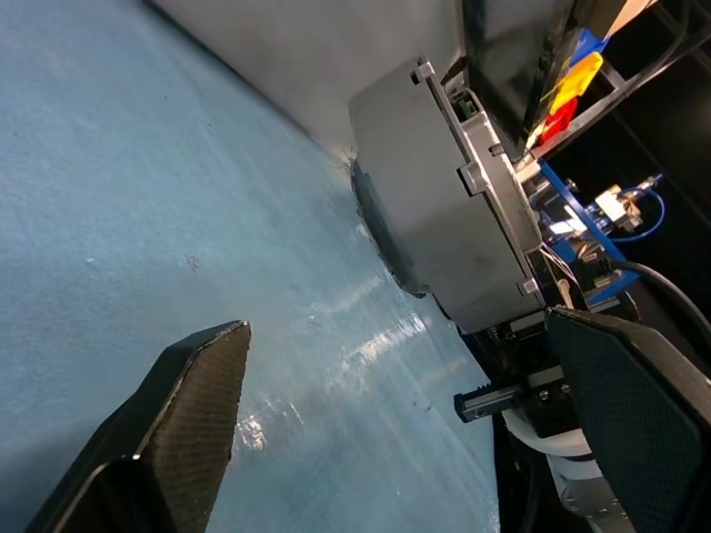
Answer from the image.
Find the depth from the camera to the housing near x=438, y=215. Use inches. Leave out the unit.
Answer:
4
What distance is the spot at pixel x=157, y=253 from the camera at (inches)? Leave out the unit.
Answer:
8
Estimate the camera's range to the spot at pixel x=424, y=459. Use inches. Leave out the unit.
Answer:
14
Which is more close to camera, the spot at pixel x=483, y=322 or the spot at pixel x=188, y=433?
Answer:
spot at pixel x=188, y=433
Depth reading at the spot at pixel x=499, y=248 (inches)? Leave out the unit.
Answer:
4
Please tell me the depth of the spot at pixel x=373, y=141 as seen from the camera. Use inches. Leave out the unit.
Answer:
5
